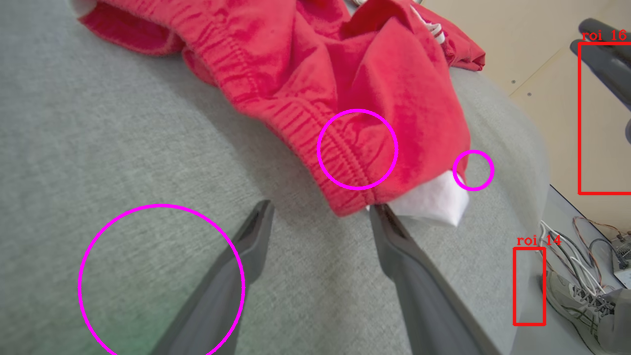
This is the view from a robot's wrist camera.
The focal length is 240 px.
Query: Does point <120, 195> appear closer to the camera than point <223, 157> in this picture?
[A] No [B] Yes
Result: B
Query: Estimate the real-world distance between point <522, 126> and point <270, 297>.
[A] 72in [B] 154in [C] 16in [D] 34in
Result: C
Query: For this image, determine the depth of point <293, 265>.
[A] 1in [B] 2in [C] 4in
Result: C
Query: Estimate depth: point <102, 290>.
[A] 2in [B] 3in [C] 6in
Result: B
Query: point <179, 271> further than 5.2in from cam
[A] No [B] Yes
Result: A
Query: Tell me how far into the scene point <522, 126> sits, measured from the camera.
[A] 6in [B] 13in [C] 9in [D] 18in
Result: B
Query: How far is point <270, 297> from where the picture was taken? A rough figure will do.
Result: 4in.
